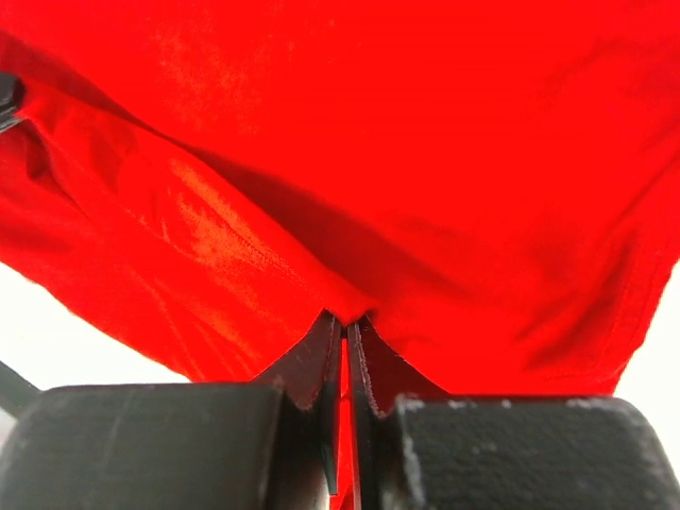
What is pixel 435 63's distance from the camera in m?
0.120

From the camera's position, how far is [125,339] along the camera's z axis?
0.256 metres

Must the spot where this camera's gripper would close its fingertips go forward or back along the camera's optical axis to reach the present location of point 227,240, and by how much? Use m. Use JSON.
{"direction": "forward", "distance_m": 0.027}

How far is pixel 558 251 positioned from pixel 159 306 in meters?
0.195

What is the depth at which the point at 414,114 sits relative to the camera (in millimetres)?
131

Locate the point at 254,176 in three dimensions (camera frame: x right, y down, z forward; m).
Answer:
(-0.037, -0.033, 0.164)

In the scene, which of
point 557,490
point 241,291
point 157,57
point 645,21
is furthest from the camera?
point 241,291

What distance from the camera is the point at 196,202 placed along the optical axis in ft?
0.571

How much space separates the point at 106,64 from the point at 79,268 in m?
0.124

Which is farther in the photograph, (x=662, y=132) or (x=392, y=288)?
(x=392, y=288)

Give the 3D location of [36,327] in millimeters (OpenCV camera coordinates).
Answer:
(-256, 54, 338)

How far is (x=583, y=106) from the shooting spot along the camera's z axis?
114 millimetres

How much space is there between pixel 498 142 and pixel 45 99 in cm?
17.1

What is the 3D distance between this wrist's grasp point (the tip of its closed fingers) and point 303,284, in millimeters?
23

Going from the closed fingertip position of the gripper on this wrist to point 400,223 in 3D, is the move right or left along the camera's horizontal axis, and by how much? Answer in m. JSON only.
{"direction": "right", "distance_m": 0.020}

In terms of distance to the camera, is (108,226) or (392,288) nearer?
(392,288)

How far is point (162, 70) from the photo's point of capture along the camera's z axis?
0.505ft

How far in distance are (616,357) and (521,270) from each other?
0.045 meters

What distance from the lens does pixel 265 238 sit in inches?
6.39

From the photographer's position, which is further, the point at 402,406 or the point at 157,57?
the point at 157,57

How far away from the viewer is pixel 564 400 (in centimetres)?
3.3

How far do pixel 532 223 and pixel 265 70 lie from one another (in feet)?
0.341

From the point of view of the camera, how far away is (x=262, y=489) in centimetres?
3.1

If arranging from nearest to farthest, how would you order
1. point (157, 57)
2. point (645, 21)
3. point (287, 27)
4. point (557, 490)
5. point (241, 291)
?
1. point (557, 490)
2. point (645, 21)
3. point (287, 27)
4. point (157, 57)
5. point (241, 291)

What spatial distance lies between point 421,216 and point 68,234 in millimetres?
191

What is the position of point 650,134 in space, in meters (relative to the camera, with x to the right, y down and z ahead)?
(0.081, -0.034, 0.111)

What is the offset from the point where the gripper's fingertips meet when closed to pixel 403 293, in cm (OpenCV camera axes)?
(2.3, -0.5, 1.9)
